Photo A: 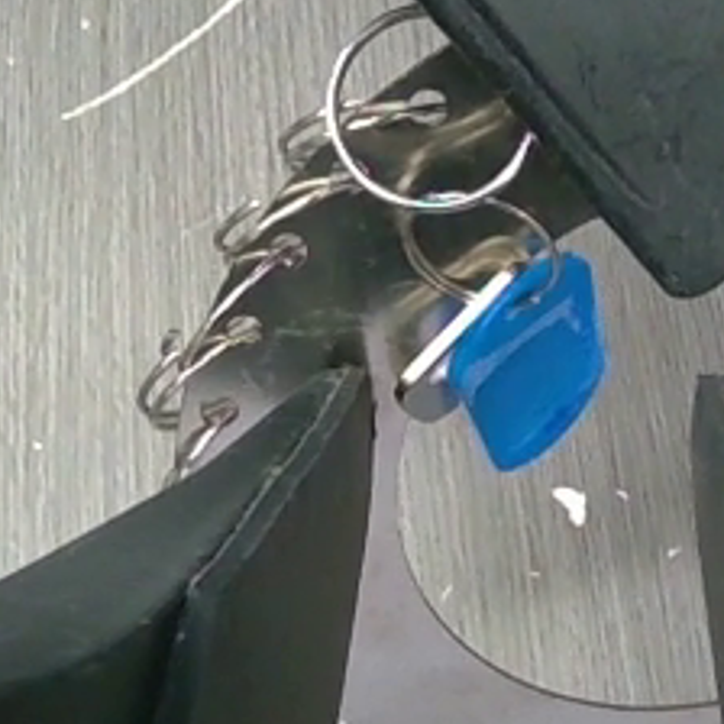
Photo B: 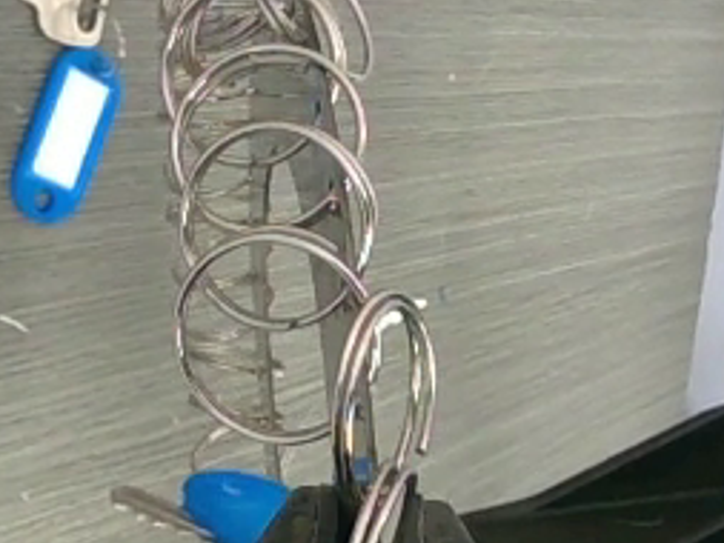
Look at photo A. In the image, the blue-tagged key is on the right.
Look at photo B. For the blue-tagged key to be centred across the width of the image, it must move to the right.
